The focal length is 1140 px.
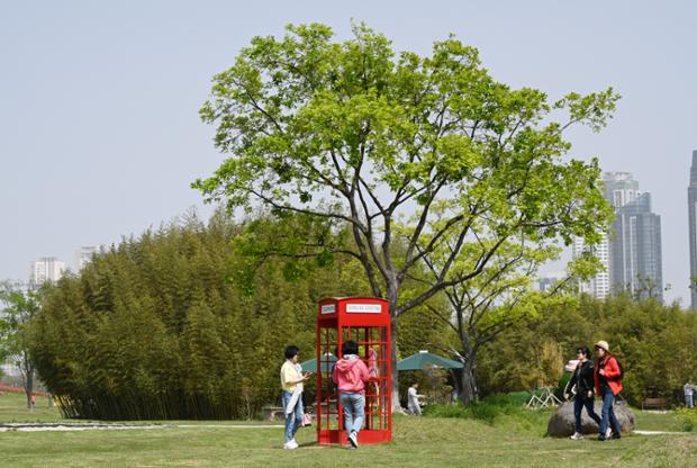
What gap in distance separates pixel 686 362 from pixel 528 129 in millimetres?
21568

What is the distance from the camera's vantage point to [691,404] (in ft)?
126

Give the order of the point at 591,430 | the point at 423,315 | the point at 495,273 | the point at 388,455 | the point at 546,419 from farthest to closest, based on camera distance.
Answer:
the point at 423,315
the point at 495,273
the point at 546,419
the point at 591,430
the point at 388,455

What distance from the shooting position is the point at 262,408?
35562mm

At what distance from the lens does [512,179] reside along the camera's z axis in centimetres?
2598

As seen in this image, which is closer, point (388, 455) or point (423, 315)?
point (388, 455)

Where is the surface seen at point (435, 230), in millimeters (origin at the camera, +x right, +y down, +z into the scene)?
(2855, -129, 37500)

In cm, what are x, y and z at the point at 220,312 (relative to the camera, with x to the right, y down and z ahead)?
(-418, 256, 3747)

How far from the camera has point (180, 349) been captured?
1446 inches

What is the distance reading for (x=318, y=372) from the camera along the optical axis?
55.9 feet

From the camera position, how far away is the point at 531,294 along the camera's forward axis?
36.7 meters

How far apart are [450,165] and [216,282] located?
1614 centimetres

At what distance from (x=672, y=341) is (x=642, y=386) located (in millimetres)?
2216

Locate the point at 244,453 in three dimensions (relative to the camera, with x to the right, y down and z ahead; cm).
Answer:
(-140, 296, 1543)

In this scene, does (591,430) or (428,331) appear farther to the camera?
(428,331)

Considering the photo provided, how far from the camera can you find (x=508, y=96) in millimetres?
26234

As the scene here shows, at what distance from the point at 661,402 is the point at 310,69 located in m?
23.8

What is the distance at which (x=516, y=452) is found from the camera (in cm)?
1428

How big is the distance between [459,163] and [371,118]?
7.03ft

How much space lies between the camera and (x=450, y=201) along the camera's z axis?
1471 inches

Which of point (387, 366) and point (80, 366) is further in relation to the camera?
point (80, 366)

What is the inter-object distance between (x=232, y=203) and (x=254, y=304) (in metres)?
11.6

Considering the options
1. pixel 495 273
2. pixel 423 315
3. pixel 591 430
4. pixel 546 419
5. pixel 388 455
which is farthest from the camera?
pixel 423 315
